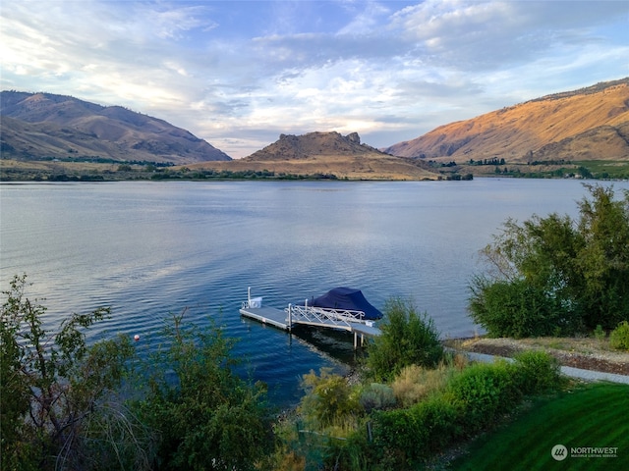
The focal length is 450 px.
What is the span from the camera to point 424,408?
37.2ft

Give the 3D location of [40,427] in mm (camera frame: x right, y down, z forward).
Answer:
(-4139, 2905, 6770)

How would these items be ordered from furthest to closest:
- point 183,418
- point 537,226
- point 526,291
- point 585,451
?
point 537,226, point 526,291, point 585,451, point 183,418

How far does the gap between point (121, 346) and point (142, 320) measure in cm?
2274

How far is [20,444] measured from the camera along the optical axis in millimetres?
5809

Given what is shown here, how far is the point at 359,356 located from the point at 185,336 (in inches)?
708

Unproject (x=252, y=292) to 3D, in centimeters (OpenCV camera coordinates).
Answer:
(-523, 482, 3750)

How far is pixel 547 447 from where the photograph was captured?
1106 cm

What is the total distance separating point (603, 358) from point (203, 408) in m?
16.9

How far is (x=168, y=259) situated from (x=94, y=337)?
73.7 ft

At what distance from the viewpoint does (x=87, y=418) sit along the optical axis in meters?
7.24

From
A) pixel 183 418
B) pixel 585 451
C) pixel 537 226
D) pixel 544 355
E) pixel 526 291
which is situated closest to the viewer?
pixel 183 418

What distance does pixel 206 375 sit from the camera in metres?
8.90

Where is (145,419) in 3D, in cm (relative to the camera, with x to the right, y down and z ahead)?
(-311, 341, 827)

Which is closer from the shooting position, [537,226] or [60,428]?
[60,428]

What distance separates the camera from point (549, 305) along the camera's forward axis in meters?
23.7

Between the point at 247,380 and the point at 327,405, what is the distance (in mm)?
9160

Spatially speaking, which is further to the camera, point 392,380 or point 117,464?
point 392,380

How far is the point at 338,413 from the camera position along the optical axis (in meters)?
12.0

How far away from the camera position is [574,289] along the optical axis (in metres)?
25.1

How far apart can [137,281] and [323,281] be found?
643 inches

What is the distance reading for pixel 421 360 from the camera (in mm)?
18312

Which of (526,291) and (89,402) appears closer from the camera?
(89,402)
